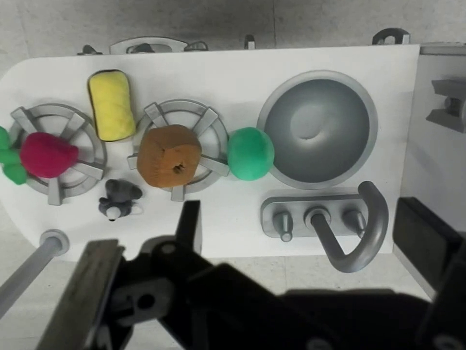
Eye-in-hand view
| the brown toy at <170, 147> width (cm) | 7.4 |
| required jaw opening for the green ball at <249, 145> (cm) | 6.1 |
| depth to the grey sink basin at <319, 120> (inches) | 21.2 |
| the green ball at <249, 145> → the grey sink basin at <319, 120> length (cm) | 14.5 |
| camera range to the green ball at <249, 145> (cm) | 45.2 |
